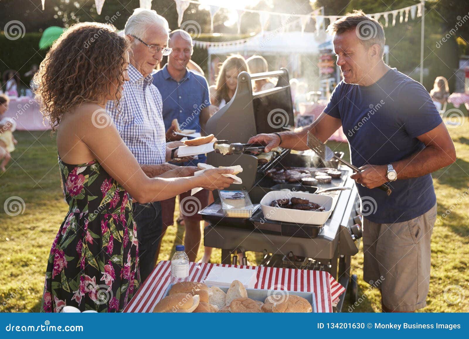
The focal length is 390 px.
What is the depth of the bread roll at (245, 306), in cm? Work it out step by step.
Edge pixels: (228, 305), (261, 305)
Actual size ≈ 13.0 cm
Size in the image = 261 − 228 = 33 px
Depth = focal length × actual size ÷ size in the image = 390 × 13.0 ÷ 33 = 153.6 cm
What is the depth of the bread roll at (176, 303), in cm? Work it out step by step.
Edge pixels: (157, 302), (199, 302)
Actual size ≈ 16.1 cm
Size in the image = 199 − 157 = 42 px
Depth = focal length × actual size ÷ size in the image = 390 × 16.1 ÷ 42 = 149.5 cm
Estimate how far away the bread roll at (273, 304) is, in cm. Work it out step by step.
Edge pixels: (261, 306), (283, 306)
Actual size ≈ 8.8 cm
Size in the image = 283 − 261 = 22 px
Depth = focal length × actual size ÷ size in the image = 390 × 8.8 ÷ 22 = 156.0 cm
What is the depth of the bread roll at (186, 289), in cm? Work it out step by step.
Edge pixels: (169, 290), (208, 298)
Actual size ≈ 16.9 cm
Size in the image = √((208 − 169)² + (298 − 290)²) = 40 px
Depth = focal length × actual size ÷ size in the image = 390 × 16.9 ÷ 40 = 164.8 cm
